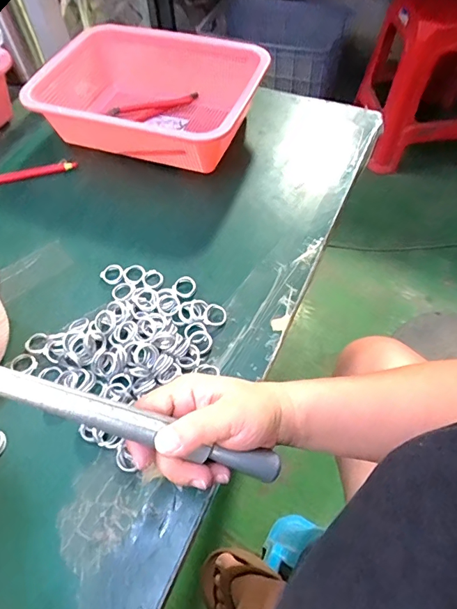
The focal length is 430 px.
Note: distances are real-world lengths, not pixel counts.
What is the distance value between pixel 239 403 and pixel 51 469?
170 mm

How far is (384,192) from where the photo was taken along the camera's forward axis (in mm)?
1517

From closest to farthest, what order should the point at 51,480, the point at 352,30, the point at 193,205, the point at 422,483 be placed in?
the point at 422,483 < the point at 51,480 < the point at 193,205 < the point at 352,30

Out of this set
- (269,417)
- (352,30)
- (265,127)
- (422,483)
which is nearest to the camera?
(422,483)

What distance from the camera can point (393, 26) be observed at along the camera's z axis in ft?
3.99

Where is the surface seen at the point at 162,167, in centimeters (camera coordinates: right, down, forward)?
(-8.0, -16.6, 51.9)

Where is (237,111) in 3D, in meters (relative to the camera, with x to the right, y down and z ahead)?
(0.009, -0.199, 0.443)

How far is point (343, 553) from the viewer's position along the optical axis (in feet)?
0.73

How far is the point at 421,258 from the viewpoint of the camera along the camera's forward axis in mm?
1377

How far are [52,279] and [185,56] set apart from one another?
34.3 cm

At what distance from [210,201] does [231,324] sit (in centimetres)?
17.5

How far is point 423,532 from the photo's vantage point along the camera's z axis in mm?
202

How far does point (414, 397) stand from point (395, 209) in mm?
1379

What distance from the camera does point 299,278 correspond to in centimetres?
43.1

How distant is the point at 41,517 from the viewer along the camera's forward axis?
12.76 inches

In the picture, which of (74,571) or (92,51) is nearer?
(74,571)

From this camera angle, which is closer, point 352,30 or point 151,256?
point 151,256

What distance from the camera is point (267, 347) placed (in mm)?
391

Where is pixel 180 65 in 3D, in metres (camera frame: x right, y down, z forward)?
(-0.064, -0.320, 0.576)

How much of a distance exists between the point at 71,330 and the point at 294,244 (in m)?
0.24

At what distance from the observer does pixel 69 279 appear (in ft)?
1.49

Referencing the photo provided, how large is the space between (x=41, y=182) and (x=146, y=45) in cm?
23.3

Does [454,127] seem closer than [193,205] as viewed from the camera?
No
